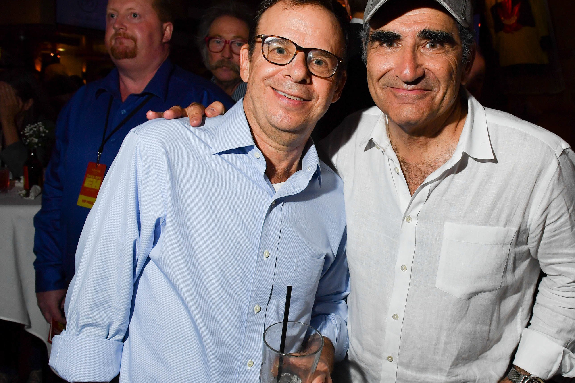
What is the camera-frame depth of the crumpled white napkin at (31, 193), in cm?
315.8
